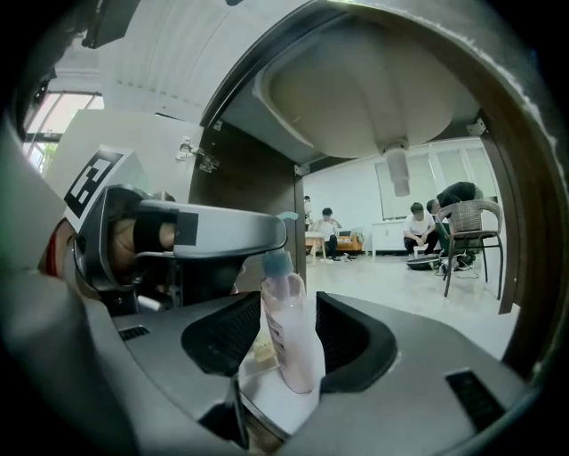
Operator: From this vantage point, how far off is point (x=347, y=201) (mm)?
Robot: Approximately 3692 mm.
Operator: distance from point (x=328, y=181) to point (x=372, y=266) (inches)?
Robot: Just about 121.9 in.
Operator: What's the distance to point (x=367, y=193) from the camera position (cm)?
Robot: It's roughly 332.1 cm from the lens.
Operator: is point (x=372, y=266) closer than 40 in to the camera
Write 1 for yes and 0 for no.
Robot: 0
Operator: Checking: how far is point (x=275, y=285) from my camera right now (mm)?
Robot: Maybe 92 mm.
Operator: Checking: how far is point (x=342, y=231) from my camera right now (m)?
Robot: Approximately 3.735 m.
